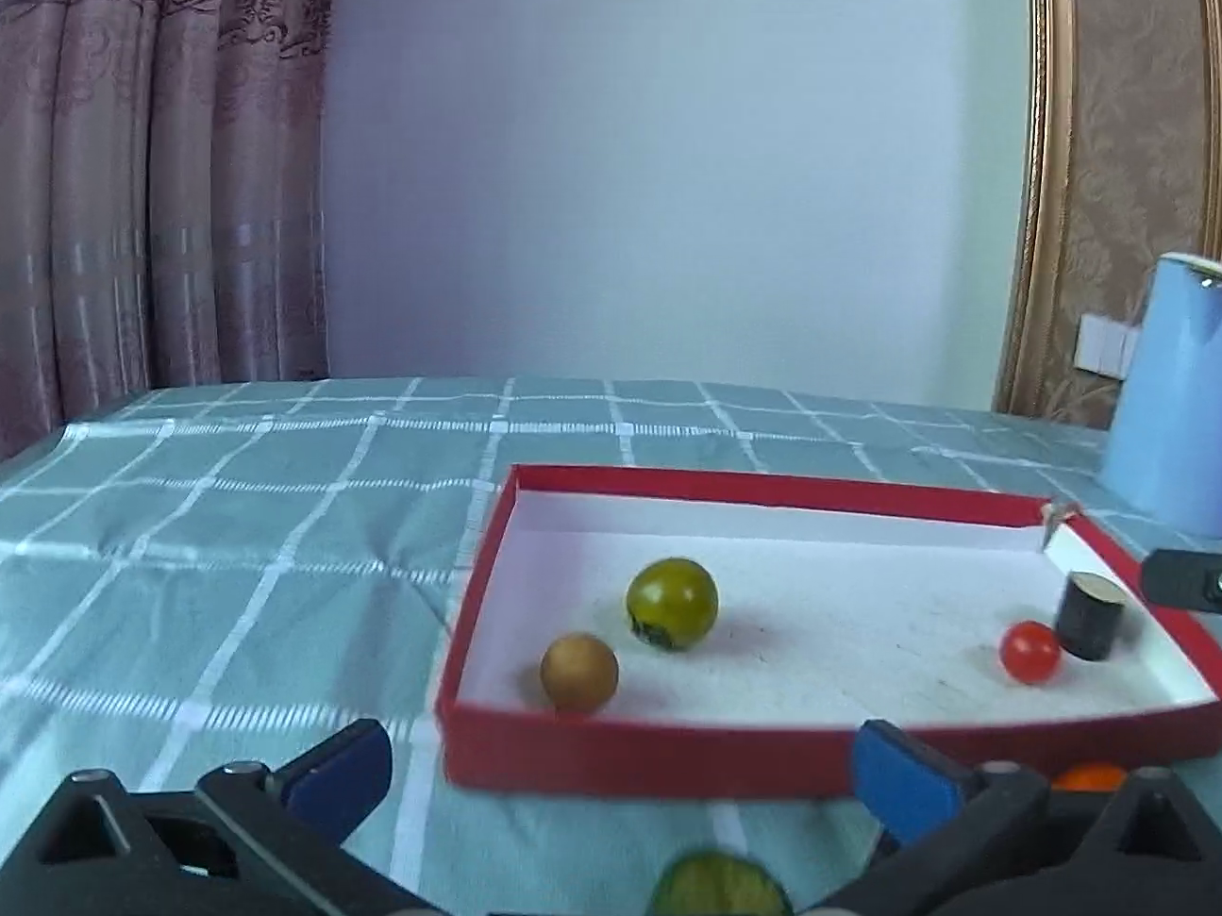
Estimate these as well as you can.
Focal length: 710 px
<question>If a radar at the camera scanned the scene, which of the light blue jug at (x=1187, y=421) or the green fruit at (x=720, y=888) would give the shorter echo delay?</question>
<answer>The green fruit</answer>
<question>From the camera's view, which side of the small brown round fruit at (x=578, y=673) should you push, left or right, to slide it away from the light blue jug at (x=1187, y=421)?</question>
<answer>Right</answer>
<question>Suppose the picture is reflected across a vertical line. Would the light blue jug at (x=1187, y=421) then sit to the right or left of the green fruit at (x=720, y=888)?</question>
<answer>Left</answer>
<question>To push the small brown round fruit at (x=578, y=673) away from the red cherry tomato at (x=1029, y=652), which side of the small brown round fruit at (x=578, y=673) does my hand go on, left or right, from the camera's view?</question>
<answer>Right</answer>
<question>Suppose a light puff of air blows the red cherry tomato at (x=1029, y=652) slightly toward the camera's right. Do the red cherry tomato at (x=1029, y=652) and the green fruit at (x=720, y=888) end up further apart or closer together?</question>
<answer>Further apart</answer>
